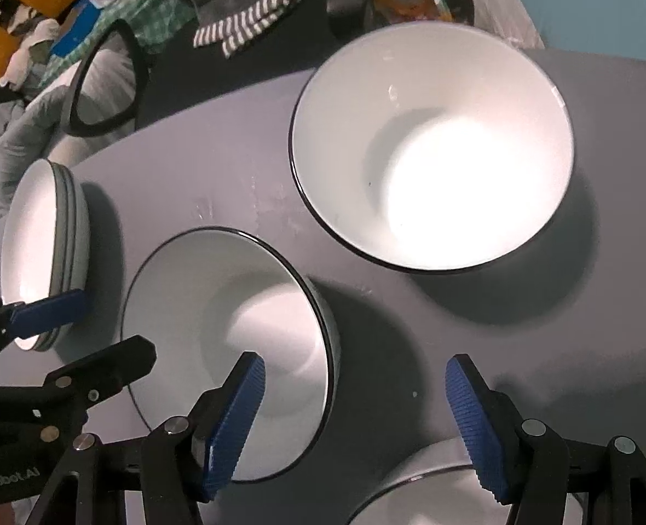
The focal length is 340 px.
Query: Of the two, the spot at (525, 385) and the spot at (141, 451), which is closest to the camera?
Result: The spot at (141, 451).
Query: Report the depth value at the spot at (640, 292). Report lengths in centimetres. A rough figure will do.
Result: Around 12 cm.
Query: Which is the closer of the two, the spot at (219, 169) or the spot at (530, 86)?
Result: The spot at (530, 86).
Query: please estimate depth for the spot at (431, 15)
Report lengths in centimetres. A rough figure will do.
Result: Around 55 cm.
Query: Give me the depth of the spot at (319, 199). Report lengths in centimetres. A rough figure will do.
Result: Around 13 cm.
